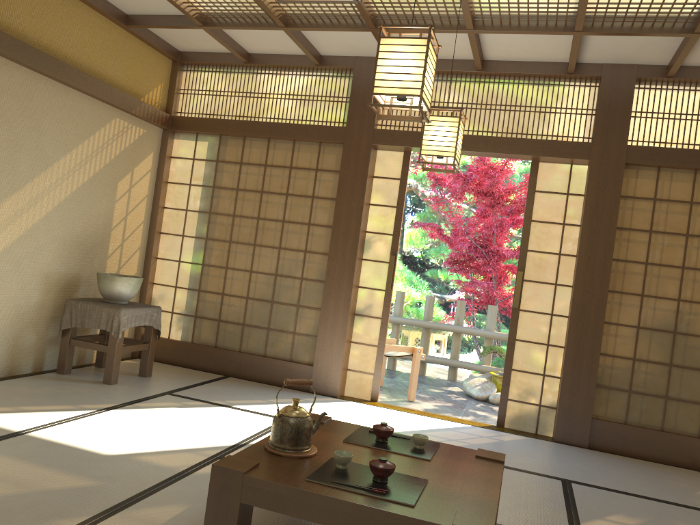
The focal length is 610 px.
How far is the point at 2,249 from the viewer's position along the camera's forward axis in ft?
14.1

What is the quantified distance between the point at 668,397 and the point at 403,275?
6943mm

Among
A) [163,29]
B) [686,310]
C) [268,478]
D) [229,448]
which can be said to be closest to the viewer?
[268,478]

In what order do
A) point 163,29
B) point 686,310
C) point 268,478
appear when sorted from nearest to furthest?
point 268,478 → point 686,310 → point 163,29

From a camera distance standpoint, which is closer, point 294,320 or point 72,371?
point 72,371

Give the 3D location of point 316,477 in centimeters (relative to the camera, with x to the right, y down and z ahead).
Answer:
(-12, 78, 220)

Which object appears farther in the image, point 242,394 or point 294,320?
point 294,320

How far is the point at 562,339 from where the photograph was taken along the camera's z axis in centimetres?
494

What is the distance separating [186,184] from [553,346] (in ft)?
12.0

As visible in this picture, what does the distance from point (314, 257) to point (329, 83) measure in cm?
159

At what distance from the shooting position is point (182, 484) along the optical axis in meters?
2.87

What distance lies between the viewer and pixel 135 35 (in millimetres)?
5295

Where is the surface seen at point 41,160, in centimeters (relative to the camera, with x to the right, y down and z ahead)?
(-230, -76, 452)

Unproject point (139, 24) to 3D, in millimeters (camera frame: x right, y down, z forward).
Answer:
(-1757, -1986, 5067)

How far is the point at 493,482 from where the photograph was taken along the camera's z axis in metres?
2.45

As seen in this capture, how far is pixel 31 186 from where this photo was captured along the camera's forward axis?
14.6 feet

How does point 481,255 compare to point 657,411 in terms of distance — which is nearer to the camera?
point 657,411

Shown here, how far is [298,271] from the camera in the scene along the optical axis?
18.1ft

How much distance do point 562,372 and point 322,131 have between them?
9.40 ft

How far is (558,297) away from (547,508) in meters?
2.14

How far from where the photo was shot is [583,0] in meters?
3.64

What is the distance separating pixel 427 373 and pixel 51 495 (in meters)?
6.59

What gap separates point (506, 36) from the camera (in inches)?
178
